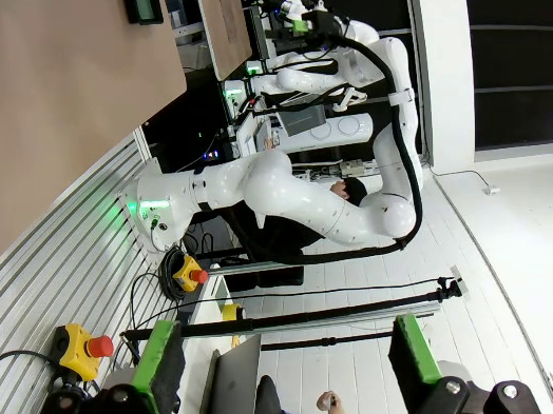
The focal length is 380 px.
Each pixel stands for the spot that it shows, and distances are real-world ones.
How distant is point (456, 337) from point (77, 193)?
287.3 cm

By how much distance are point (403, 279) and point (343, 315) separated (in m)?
2.952

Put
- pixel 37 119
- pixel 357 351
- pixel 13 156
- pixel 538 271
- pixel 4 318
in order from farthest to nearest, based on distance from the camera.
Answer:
pixel 538 271, pixel 357 351, pixel 4 318, pixel 37 119, pixel 13 156

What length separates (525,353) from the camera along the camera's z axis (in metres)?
2.335

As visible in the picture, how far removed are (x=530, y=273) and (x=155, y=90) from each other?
3539 millimetres

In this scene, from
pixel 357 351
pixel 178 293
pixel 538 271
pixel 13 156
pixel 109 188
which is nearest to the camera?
pixel 13 156

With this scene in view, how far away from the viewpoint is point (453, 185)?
463.3 centimetres

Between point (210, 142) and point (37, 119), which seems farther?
point (210, 142)

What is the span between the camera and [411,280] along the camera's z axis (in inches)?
132.88

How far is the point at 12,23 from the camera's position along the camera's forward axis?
0.373 m

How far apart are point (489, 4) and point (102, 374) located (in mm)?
5488

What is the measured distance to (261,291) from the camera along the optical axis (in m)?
3.289

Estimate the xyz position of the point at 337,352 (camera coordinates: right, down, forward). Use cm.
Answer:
(45.9, 111.0, 274.7)

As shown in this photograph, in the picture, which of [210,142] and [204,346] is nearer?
[204,346]

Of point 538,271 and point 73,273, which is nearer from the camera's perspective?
point 73,273

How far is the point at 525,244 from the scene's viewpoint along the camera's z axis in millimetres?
3338

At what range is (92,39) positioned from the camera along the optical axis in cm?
57.0

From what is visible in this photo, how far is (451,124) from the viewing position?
466.2cm

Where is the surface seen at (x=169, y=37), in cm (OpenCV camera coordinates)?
(-28.6, -45.1, 92.1)

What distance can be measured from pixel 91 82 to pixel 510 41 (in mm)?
5476

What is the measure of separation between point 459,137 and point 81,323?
5128 millimetres

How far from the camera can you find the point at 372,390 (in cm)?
238.4

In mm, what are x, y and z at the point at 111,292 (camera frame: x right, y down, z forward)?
(-363, 184, 770)
